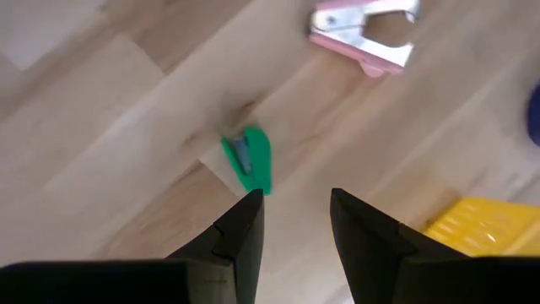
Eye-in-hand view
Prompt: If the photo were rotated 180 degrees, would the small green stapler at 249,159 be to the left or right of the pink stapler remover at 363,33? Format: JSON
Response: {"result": "right"}

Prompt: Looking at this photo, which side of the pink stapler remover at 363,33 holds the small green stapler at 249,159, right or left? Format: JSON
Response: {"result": "left"}

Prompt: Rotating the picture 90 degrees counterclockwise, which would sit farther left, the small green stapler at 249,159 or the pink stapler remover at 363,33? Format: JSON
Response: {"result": "the pink stapler remover"}

